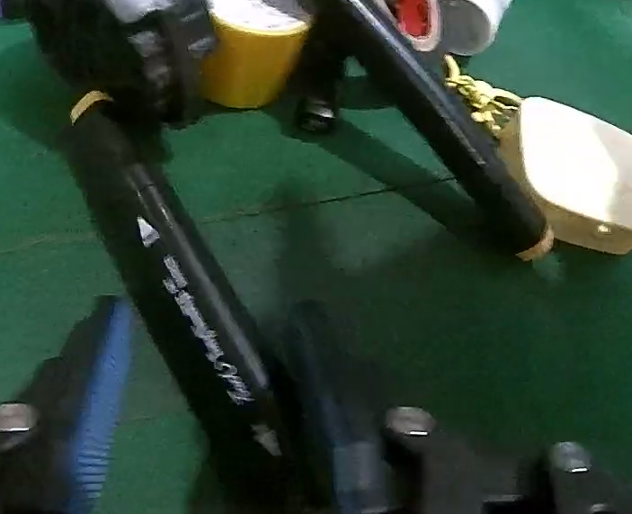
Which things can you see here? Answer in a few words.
Black tubes, yellow roll, cream container, yellow cord, gripper
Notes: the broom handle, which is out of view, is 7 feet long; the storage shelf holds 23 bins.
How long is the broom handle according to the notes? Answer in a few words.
7 feet
Depth to the black marker seen at [206, 321], please.
~4.8 inches
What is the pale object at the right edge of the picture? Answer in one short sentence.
It is a cream-coloured container with rounded corners.
Seen from the camera, which is farther off, the yellow roll seen at [247, 44] or the cream box seen at [585, 187]?
The cream box
From this vantage point, how far off is the point seen at [118, 17]?
~4.3 inches
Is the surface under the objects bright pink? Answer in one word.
No
